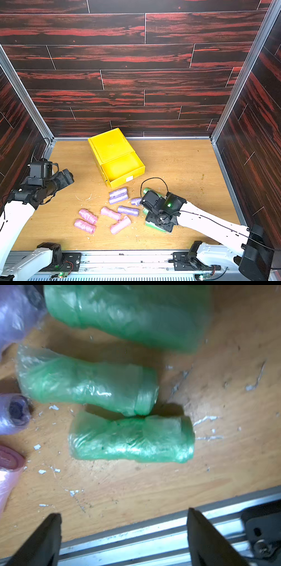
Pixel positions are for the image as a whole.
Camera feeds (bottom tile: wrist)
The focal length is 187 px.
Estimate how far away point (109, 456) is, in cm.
15.9
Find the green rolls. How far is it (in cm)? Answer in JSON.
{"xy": [85, 386], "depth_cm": 14.7}
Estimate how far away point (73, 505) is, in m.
0.224
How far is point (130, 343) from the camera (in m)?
0.163
